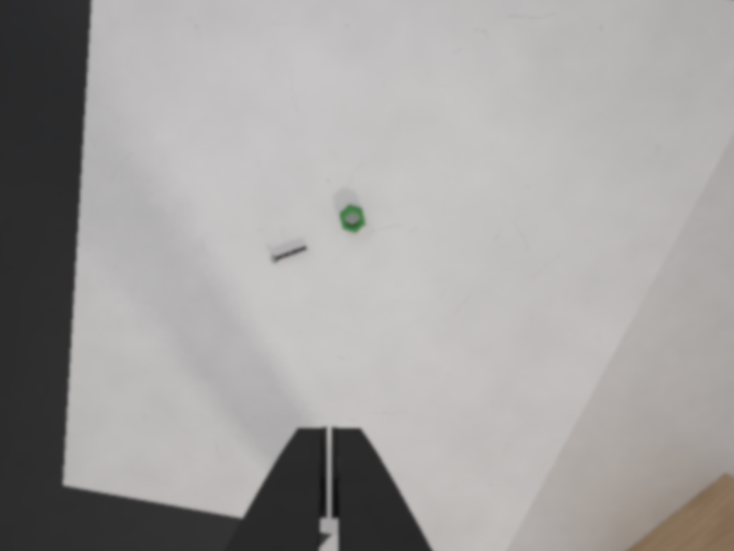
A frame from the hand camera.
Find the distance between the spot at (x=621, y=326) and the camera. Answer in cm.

35.2 cm

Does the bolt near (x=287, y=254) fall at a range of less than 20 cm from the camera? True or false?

false

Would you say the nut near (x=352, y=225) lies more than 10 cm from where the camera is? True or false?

true

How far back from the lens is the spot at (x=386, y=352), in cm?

34.8 cm

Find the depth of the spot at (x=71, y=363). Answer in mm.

333 mm

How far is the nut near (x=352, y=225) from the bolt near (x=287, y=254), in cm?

4.9 cm

